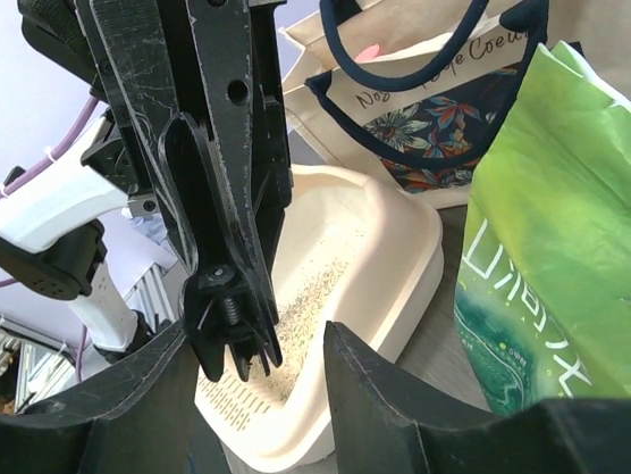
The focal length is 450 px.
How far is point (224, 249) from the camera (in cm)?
14.9
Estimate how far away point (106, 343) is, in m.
0.673
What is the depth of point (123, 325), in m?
0.664
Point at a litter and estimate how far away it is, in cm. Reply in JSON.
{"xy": [319, 290], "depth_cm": 64.1}
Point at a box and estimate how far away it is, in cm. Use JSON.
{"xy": [404, 256], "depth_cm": 45.5}
